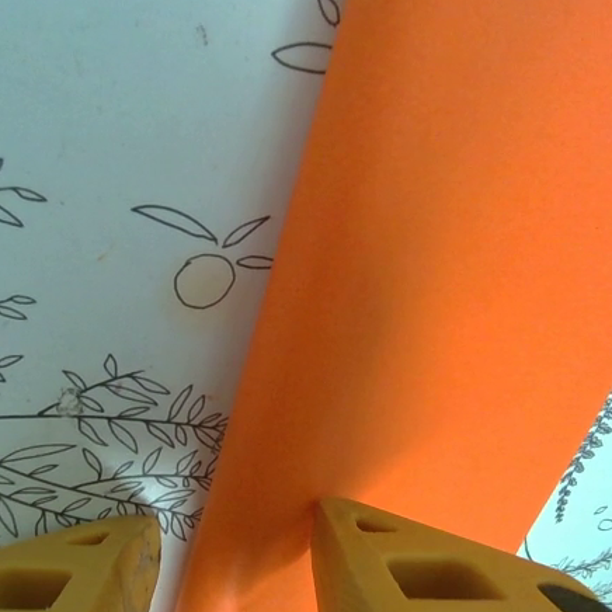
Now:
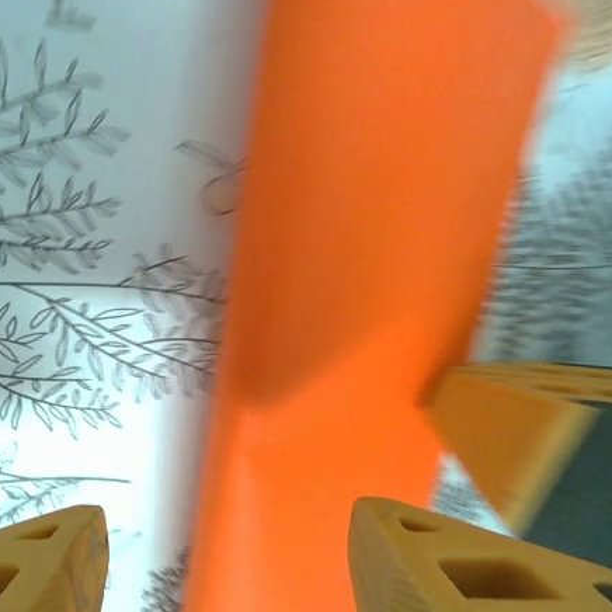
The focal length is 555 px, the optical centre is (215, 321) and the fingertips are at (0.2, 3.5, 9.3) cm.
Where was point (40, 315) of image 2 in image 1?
out of view
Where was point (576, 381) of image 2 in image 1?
out of view
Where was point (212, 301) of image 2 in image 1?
[185, 426]
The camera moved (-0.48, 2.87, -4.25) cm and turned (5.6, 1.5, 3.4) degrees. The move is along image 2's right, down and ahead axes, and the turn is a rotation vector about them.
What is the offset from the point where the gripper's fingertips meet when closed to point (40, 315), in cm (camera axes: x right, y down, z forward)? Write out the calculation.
Match in image 1: out of view, so can't triangulate
Depth: about 11.0 cm
Right of the camera = (x - centre x) * depth / focal length = (40 - 215) * 11.0 / 555 = -3.5 cm
Down from the camera = (y - centre y) * depth / focal length = (315 - 321) * 11.0 / 555 = -0.1 cm
Offset = (right, down, depth) - fingertips = (-3.5, -0.1, 11.0) - (0.2, 3.5, 9.3) = (-3.7, -3.6, 1.7) cm
Between the fingers? no
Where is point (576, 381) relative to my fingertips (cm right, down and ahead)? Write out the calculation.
Match in image 1: out of view, so can't triangulate
Depth: about 14.5 cm
Right of the camera = (x - centre x) * depth / focal length = (576 - 215) * 14.5 / 555 = 9.4 cm
Down from the camera = (y - centre y) * depth / focal length = (381 - 321) * 14.5 / 555 = 1.6 cm
Offset = (right, down, depth) - fingertips = (9.4, 1.6, 14.5) - (0.2, 3.5, 9.3) = (9.2, -1.9, 5.2) cm
Between the fingers? no
